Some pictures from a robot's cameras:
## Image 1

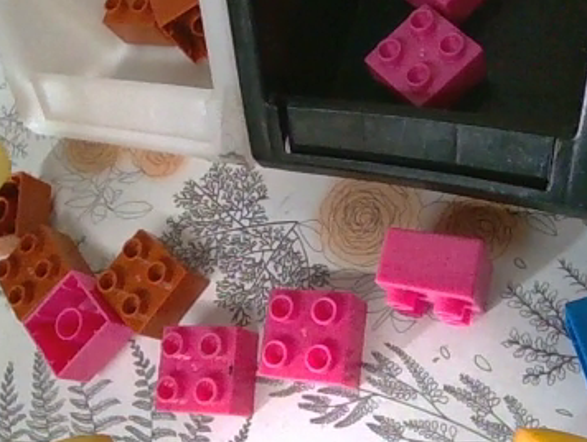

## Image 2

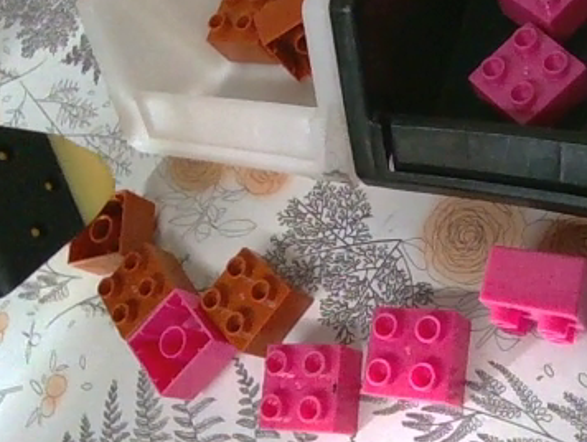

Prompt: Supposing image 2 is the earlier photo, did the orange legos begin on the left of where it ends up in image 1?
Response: no

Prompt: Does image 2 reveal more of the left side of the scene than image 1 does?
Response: yes

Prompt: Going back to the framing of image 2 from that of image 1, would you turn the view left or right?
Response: left

